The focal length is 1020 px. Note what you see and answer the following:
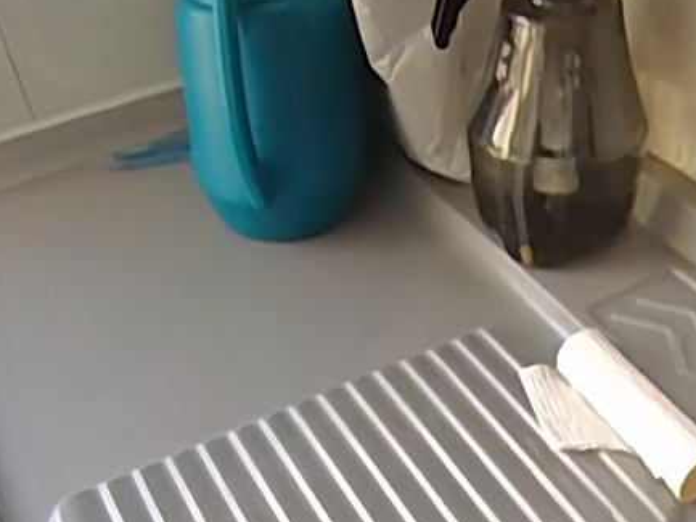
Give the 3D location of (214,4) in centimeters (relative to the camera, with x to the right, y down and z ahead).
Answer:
(-9.4, -18.1, 74.3)

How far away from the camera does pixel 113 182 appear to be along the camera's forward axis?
3.250 feet

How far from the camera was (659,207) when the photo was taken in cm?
75.5

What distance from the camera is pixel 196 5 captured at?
30.70 inches

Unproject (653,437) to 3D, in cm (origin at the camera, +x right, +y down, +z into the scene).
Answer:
(18.8, 10.9, 61.1)

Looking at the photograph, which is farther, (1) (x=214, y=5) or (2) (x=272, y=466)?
(1) (x=214, y=5)

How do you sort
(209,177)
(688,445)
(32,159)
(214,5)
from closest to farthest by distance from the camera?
(688,445), (214,5), (209,177), (32,159)

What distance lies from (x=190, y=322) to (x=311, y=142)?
7.14 inches

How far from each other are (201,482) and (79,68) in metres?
0.598

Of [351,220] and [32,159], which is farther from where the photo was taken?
[32,159]

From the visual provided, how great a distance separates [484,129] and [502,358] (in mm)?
163

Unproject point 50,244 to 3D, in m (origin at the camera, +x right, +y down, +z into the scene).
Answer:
(-0.257, -0.013, 0.902)

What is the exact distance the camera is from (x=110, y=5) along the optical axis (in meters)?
1.022

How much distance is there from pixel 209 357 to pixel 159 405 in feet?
0.195

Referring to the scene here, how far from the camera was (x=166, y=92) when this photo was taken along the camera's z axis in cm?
102.4

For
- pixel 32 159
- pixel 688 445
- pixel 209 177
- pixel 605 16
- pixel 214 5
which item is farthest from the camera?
pixel 32 159

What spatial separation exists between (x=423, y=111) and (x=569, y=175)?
0.436 feet

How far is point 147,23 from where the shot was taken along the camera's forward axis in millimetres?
1059

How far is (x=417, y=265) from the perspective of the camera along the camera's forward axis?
79.8 centimetres

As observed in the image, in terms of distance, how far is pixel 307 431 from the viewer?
0.686 meters

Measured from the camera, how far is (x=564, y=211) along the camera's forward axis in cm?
76.0

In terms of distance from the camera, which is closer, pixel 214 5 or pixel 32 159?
pixel 214 5

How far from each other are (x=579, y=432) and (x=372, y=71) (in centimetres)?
33.5
